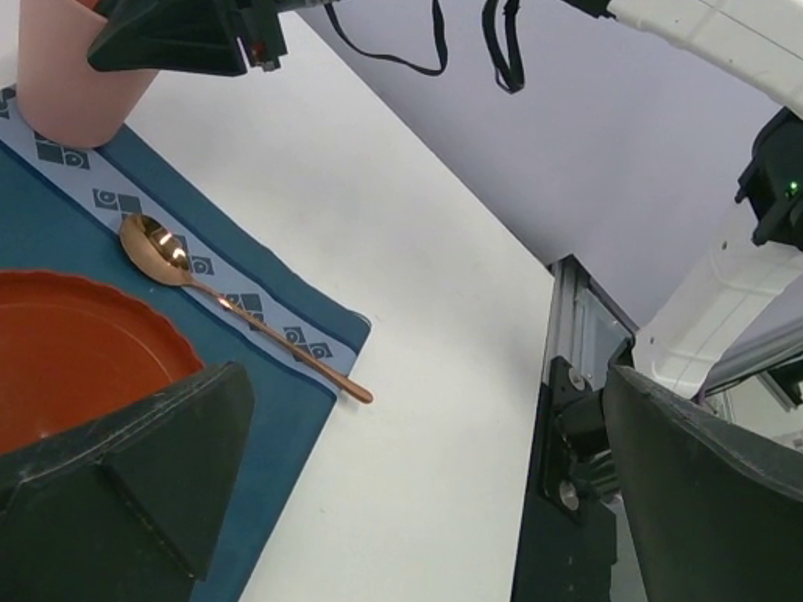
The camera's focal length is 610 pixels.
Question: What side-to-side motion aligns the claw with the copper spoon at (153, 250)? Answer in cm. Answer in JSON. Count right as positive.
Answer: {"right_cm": -18.7}

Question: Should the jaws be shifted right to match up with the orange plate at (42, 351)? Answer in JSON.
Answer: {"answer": false}

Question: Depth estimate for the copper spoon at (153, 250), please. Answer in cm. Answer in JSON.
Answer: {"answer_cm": 39.6}

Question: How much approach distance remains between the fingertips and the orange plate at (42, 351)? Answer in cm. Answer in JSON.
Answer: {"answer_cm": 10.6}

